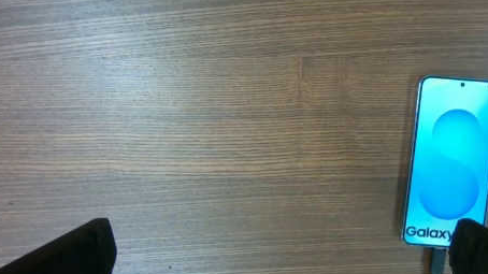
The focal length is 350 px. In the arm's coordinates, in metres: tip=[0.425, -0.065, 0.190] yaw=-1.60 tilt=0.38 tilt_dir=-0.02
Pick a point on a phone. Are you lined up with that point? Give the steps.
Phone: at (459, 111)
Going straight down, the gripper lands at: (285, 136)
Gap right in the picture ≈ 0.143 m
Gap up in the picture ≈ 0.024 m
Picture right, in the arm's axes = (cos(yaw), sin(yaw)) = (cos(-1.60), sin(-1.60)) = (-0.029, -1.000)
Picture up, in the arm's axes = (-sin(yaw), cos(yaw)) = (1.000, -0.029)
Move = gap right × picture right + gap up × picture up = 0.143 × (-0.029, -1.000) + 0.024 × (1.000, -0.029) = (0.020, -0.144) m
Target = tip + move = (0.425, -0.065) + (0.020, -0.144) = (0.445, -0.209) m
Length of the move = √(0.020² + (-0.144)²) = 0.145 m
Lined up (within 0.02 m)? 0.145 ≥ 0.02, so no
